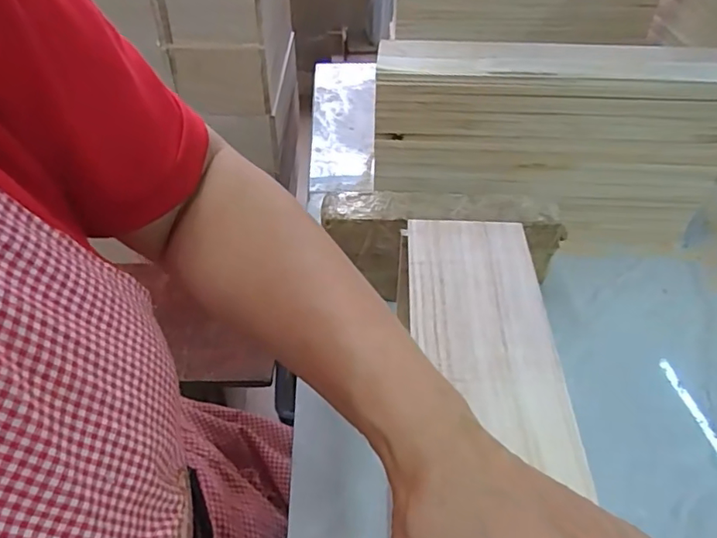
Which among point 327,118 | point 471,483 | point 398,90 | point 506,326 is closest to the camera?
point 471,483

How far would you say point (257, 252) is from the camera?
0.279 m

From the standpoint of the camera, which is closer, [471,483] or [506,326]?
[471,483]

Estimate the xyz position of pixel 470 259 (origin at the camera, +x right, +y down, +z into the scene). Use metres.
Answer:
(0.080, -0.006, 0.388)

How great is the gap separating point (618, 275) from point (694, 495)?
0.238 m

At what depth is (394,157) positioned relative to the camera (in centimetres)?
55.4

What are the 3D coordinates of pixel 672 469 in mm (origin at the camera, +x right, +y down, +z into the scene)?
(235, 151, 395)

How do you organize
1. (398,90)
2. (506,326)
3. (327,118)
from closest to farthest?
(506,326), (398,90), (327,118)

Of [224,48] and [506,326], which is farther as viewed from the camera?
[224,48]

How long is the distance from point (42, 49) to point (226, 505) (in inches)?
11.81

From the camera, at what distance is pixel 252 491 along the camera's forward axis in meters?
0.403

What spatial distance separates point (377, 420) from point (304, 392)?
244mm

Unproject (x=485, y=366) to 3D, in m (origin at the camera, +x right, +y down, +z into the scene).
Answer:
(0.075, 0.058, 0.313)

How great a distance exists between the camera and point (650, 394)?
1.467 feet

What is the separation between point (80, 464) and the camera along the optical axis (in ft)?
0.589

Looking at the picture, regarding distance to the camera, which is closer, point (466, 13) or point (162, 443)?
point (162, 443)

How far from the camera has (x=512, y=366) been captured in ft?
1.025

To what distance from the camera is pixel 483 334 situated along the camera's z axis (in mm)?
333

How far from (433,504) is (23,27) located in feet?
0.771

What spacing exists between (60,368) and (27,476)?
0.117ft

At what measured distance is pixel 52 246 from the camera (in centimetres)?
20.0

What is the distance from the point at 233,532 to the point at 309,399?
124mm

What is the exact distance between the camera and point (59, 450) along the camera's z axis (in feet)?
0.568
